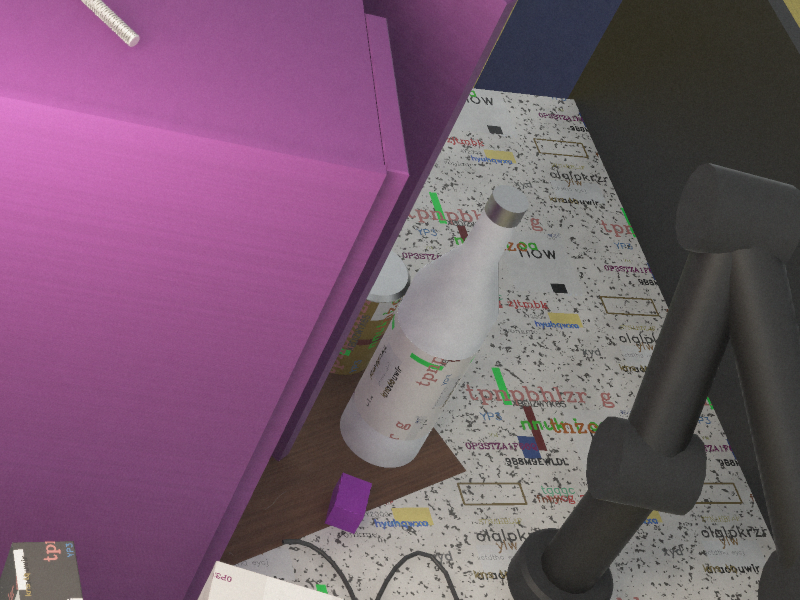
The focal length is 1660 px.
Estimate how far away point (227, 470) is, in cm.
110.9
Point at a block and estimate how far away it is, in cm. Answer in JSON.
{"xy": [348, 503], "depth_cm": 138.7}
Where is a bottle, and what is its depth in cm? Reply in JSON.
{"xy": [431, 340], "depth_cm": 135.0}
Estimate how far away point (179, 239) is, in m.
0.94
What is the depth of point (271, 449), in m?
1.10
